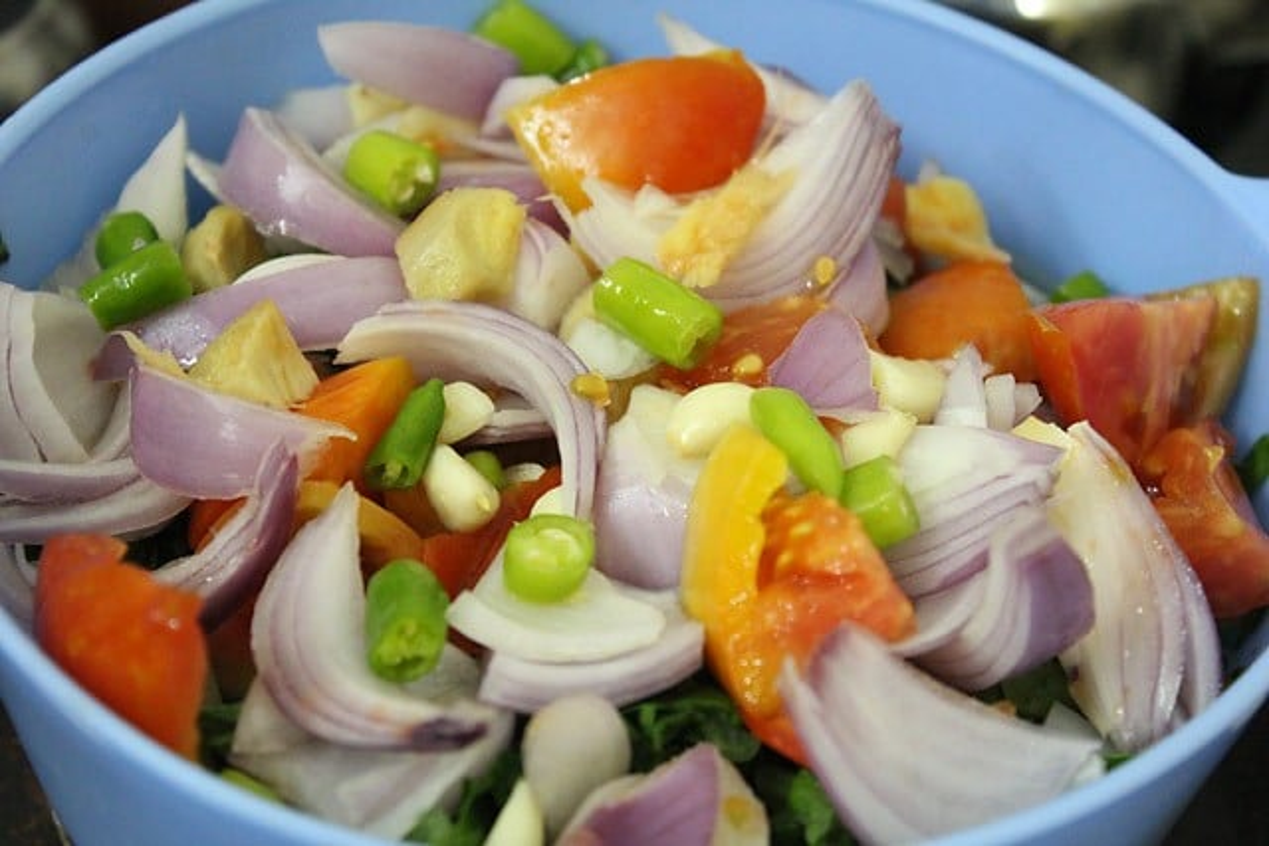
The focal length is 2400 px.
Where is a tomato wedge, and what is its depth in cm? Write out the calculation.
Position in the image: (776, 577)
Opposite edges: (744, 426), (804, 759)
Size in pixels = √((804 - 744)² + (759 - 426)²) = 338 px
Physical size ≈ 4.8 cm
Distance = focal length × physical size / size in pixels = 2400 × 4.8 / 338 = 34.1 cm
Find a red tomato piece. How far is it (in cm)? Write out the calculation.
Position in the image: (645, 125)
Opposite edges: (522, 145), (764, 105)
Size in pixels = √((764 - 522)² + (145 - 105)²) = 245 px
Physical size ≈ 4.2 cm
Distance = focal length × physical size / size in pixels = 2400 × 4.2 / 245 = 41.1 cm
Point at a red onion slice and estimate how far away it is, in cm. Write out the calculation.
Position in the image: (1123, 597)
Opposite edges: (1087, 426), (1147, 743)
Size in pixels = √((1147 - 1087)² + (743 - 426)²) = 323 px
Physical size ≈ 4.9 cm
Distance = focal length × physical size / size in pixels = 2400 × 4.9 / 323 = 36.4 cm
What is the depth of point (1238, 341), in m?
0.412
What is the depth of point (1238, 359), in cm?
41.4
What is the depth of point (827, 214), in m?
0.404
